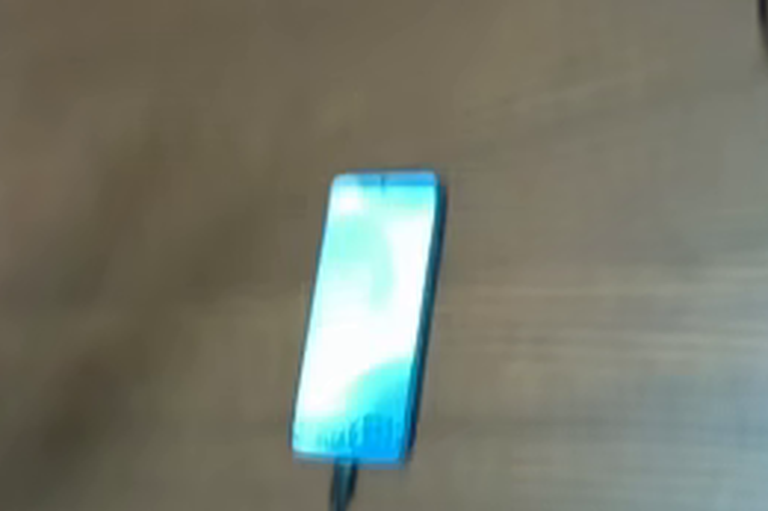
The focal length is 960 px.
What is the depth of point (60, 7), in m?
0.72
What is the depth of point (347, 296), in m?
0.55
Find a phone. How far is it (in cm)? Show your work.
Position in the image: (370, 320)
Opposite edges: (349, 457), (389, 174)
Size in pixels = √((389 − 349)² + (457 − 174)²) = 286 px
Real size ≈ 16.3 cm
Distance = focal length × real size ÷ size in pixels = 960 × 16.3 ÷ 286 = 54.7 cm
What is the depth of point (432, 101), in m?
0.56
